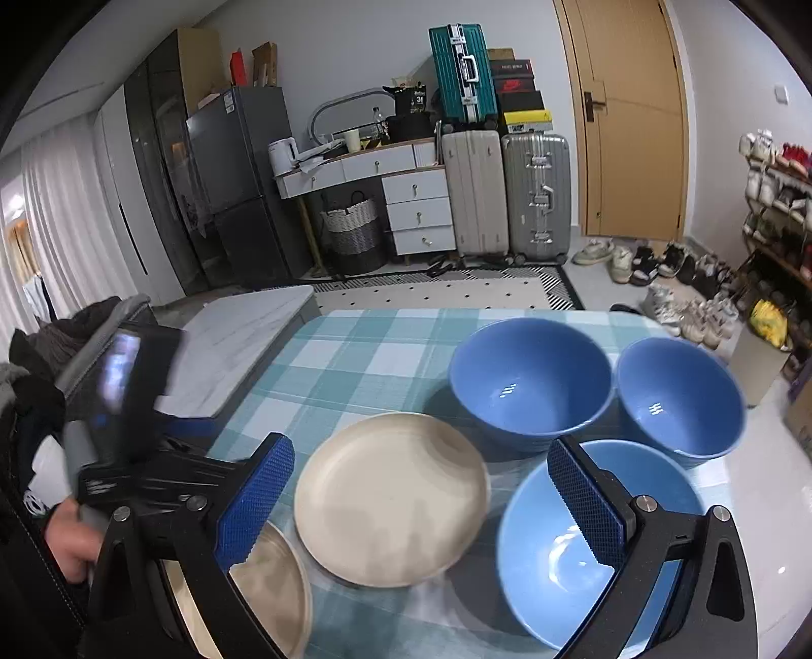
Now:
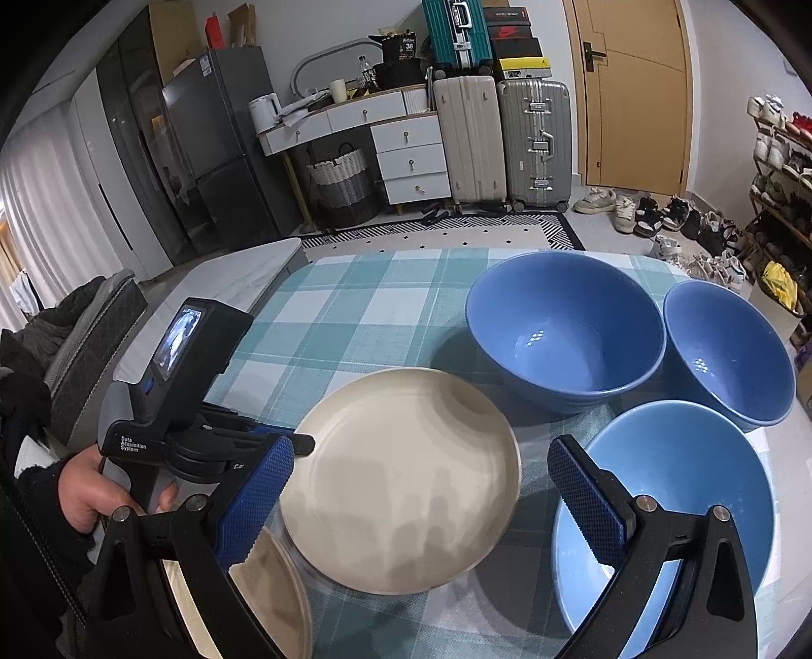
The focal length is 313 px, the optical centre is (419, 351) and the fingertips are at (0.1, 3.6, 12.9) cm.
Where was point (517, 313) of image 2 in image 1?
[495, 370]
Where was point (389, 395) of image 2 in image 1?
[387, 434]
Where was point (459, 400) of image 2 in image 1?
[443, 439]
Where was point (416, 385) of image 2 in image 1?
[409, 426]
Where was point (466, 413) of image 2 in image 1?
[448, 450]
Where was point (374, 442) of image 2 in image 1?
[373, 469]
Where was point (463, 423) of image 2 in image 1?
[445, 458]
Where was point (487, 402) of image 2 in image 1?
[466, 442]
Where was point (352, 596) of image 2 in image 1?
[348, 589]
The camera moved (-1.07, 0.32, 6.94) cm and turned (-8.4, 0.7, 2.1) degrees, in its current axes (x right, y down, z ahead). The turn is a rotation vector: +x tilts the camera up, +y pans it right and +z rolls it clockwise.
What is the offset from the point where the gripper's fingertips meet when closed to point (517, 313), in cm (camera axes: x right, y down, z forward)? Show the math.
Same point in image 1: (495, 370)
Lens distortion: too large to triangulate
Depth: about 28.7 cm
Right of the camera: about 9.4 cm
Down from the camera: about -3.7 cm
From the fingertips = (right, down, depth) - fingertips = (9.4, -3.7, 28.7) - (0.1, 3.6, 12.9) = (9.3, -7.3, 15.8) cm
Between the fingers? no
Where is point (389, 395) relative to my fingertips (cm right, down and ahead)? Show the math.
Same point in image 1: (387, 434)
Lens distortion: small
Corrected for the turn = (387, 434) rotated by (8.4, -0.7, -2.1) degrees = (386, 388)
Parallax in y = 388 - 395 = -7 px, too small to triangulate
Depth: about 29.1 cm
Right of the camera = (x - centre x) * depth / focal length = (389 - 419) * 29.1 / 313 = -2.8 cm
Down from the camera = (y - centre y) * depth / focal length = (395 - 351) * 29.1 / 313 = 4.1 cm
From the fingertips = (right, down, depth) - fingertips = (-2.8, 4.1, 29.1) - (0.1, 3.6, 12.9) = (-2.9, 0.5, 16.2) cm
Between the fingers? no
